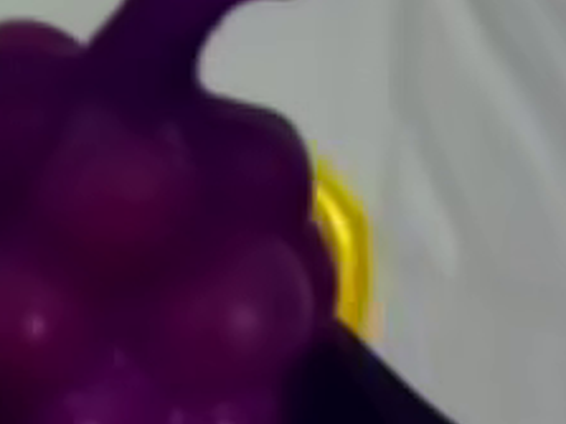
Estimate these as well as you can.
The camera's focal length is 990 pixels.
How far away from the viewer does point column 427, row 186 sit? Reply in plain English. The estimated depth of point column 427, row 186 from the camera is 0.452 meters.
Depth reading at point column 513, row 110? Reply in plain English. The estimated depth of point column 513, row 110 from the camera is 0.480 meters.
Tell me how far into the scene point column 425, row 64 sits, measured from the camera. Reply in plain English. Point column 425, row 64 is at a depth of 0.461 meters.
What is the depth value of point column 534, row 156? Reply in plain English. The distance from the camera to point column 534, row 156 is 0.482 meters.
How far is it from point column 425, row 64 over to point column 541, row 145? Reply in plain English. Straight-line distance, point column 425, row 64 to point column 541, row 145: 0.077 meters.
